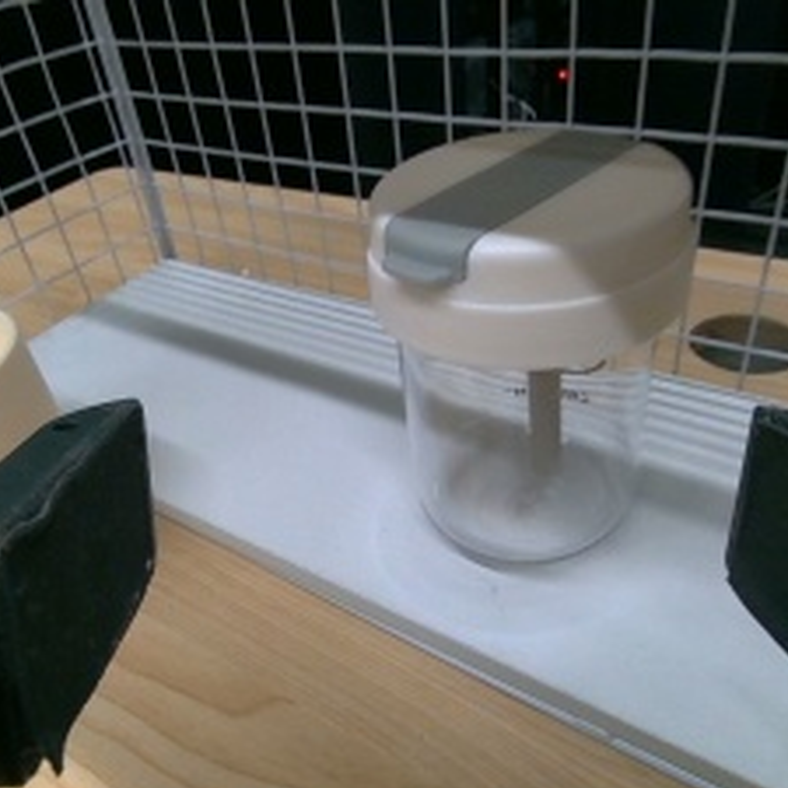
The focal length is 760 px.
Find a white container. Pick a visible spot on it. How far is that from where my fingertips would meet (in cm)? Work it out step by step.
Where the fingertips would meet: pixel (440, 464), depth ~ 11.2 cm
White container: pixel (534, 229), depth ~ 17.0 cm
Forward = object depth - fingertip depth = 17.0 - 11.2 = 5.8 cm
Right of the fingertips ~ 2.5 cm
Down from the fingertips ~ -4.9 cm
Distance = sqrt(forward**2 + right**2 + down**2) = sqrt(5.8**2 + 2.5**2 + (-4.9)**2) = 8.0 cm
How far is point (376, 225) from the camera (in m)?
0.19
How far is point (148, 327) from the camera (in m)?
0.40
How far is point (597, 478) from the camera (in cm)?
21.2
